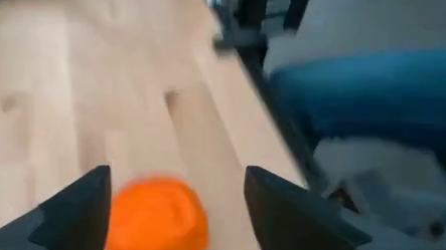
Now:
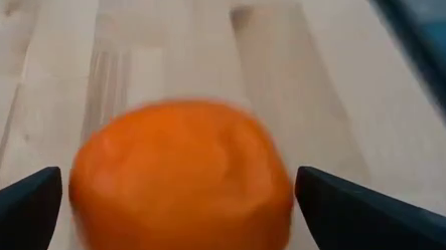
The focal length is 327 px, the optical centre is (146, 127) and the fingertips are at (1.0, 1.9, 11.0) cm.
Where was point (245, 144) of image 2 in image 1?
[180, 201]
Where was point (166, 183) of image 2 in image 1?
[149, 229]
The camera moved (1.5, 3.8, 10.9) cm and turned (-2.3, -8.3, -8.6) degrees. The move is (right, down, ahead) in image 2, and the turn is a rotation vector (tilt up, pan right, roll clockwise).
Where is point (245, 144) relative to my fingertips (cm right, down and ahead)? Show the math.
Match in image 1: (180, 201)
Lens distortion: small
With the camera's turn undone = (180, 201) rotated by (2.3, 8.3, 8.6) degrees = (217, 197)
Parallax in y = 197 - 144 = 53 px
Pixels from centre = 197 - 127 = 70 px
Depth = (focal length · move down - pixels from centre · move ahead) / parallax = (327 · 3.8 - 70 · 10.9) / 53 = (1242.6 - 763) / 53 = 479.6 / 53 = 9.0 cm
Right of the camera = (x - centre x) · depth / focal length = (245 - 146) · 9.0 / 327 = 2.7 cm
Down from the camera = (y - centre y) · depth / focal length = (144 - 127) · 9.0 / 327 = 0.5 cm
From the fingertips = (right, down, depth) - fingertips = (2.7, 0.5, 9.0) - (1.0, 1.9, 11.0) = (1.7, -1.4, -2.0) cm
Would closing now pinch that exact spot? no
